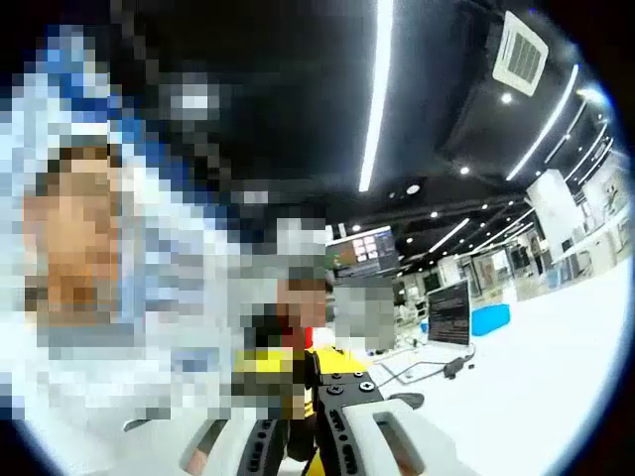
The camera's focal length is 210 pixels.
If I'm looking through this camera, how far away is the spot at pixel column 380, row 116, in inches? Approx. 63.8 in
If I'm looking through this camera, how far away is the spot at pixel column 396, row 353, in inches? Approx. 33.7 in
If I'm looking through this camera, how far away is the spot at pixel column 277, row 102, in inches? Approx. 65.6 in
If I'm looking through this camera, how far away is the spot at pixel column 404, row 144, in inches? Approx. 89.5 in
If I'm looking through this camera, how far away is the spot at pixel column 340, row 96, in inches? Approx. 65.6 in
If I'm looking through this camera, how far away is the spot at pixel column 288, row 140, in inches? Approx. 83.1 in
